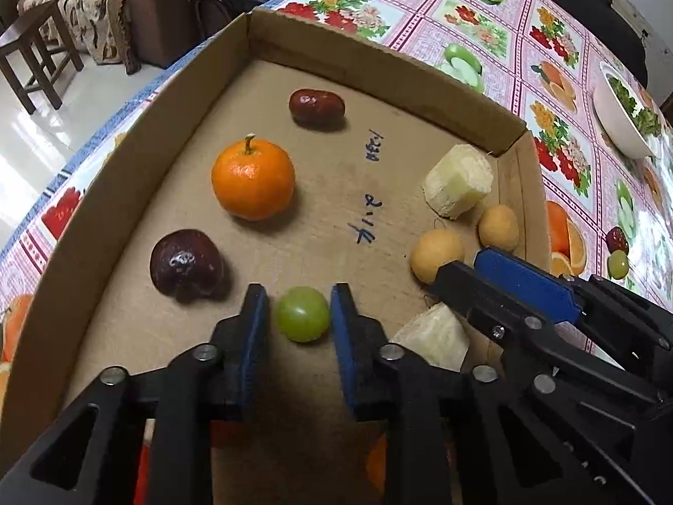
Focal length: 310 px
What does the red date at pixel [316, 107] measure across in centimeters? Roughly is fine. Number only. 3
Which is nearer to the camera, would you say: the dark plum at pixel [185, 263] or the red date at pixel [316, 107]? dark plum
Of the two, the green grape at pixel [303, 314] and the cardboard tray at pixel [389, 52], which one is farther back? cardboard tray
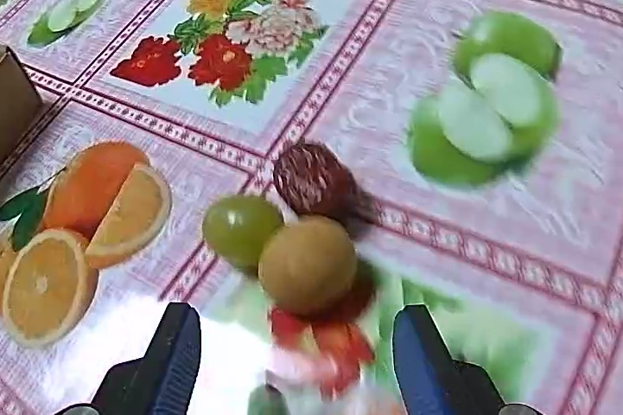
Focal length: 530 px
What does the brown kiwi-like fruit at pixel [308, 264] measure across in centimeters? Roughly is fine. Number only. 3
